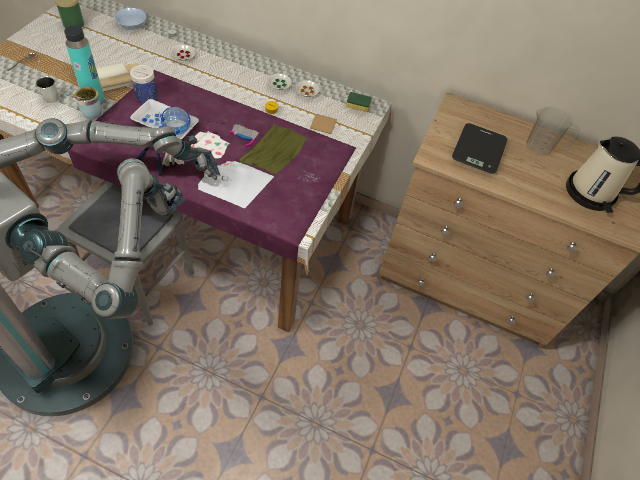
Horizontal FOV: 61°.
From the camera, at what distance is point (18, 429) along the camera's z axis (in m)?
2.111

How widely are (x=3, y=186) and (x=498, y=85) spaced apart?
1.750 m

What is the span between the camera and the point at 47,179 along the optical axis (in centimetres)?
283.8

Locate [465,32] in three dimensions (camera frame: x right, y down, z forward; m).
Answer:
(0.538, -0.768, 2.013)

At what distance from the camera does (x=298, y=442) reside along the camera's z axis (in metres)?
2.185

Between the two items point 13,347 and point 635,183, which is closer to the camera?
point 13,347

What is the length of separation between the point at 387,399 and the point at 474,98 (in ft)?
4.278

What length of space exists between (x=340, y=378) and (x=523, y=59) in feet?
4.821

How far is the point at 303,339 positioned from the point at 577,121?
4.725ft

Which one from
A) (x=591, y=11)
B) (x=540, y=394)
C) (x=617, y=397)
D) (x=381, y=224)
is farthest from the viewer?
(x=381, y=224)

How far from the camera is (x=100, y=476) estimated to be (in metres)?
2.043

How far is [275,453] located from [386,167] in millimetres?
1408

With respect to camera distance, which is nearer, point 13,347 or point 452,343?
point 13,347

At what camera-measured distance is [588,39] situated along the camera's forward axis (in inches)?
72.92

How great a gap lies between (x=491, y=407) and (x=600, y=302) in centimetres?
86.6

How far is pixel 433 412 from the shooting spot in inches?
90.99

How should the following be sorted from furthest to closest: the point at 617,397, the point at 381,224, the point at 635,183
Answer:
the point at 381,224
the point at 617,397
the point at 635,183

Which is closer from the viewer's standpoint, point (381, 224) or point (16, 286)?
point (16, 286)

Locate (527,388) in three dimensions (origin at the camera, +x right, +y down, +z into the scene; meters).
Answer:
(0.922, 0.660, 2.417)

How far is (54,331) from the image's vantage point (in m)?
2.194

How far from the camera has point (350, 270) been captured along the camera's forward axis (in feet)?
8.827

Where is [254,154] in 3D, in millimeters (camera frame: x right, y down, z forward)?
(-244, -318, 2025)

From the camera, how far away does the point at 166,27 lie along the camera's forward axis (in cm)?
244.5
